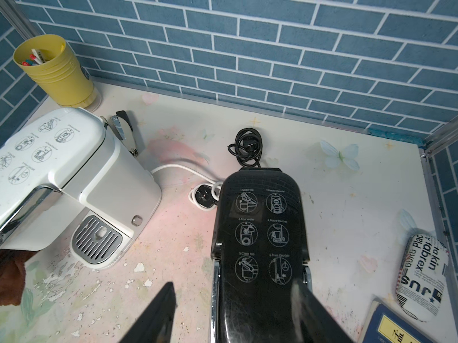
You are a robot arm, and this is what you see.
(1) Guess how far the brown cloth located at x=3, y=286 is from the lens.
(A) 27cm
(B) 49cm
Solution: (A) 27cm
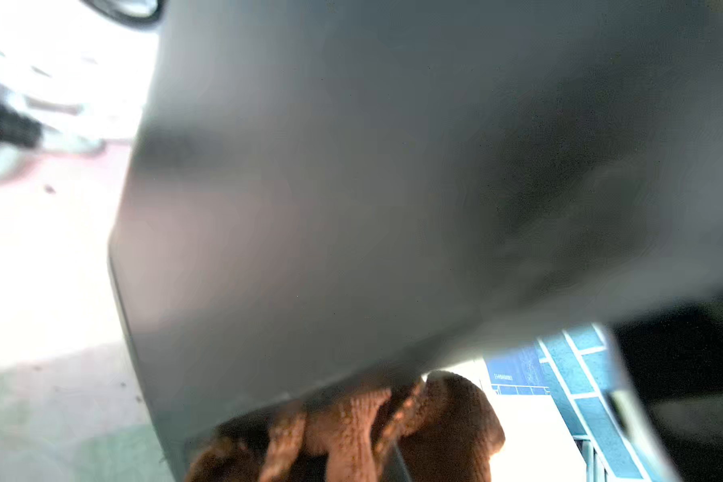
(2) Guess how far the brown-orange cloth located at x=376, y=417 is from the lens.
(A) 32cm
(B) 68cm
(C) 15cm
(D) 7cm
Solution: (D) 7cm
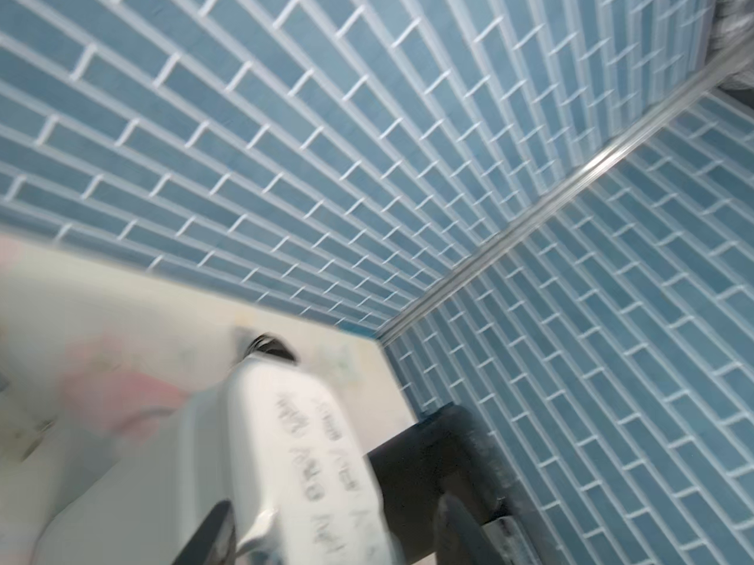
(3) Guess how far the white machine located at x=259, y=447 is from the lens.
(A) 19cm
(B) 27cm
Solution: (A) 19cm
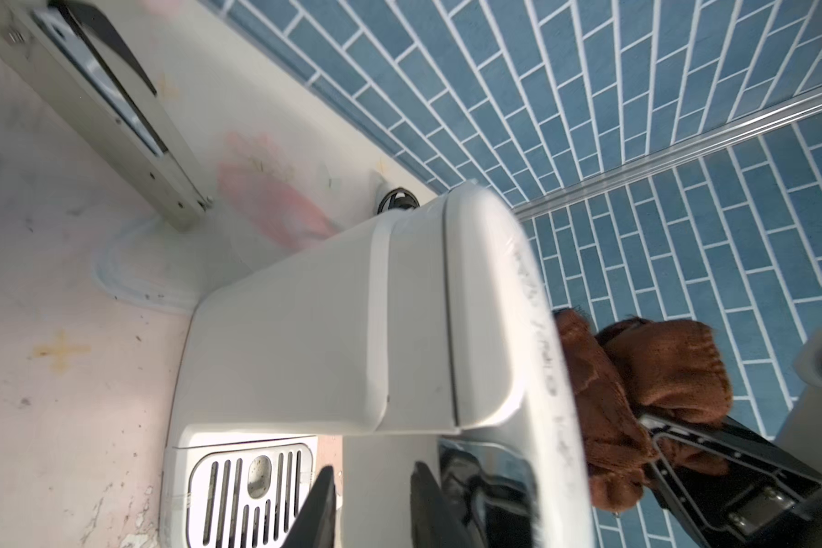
(4) Guess how far the drip tray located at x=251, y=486 is from the lens.
(A) 12cm
(B) 24cm
Solution: (B) 24cm
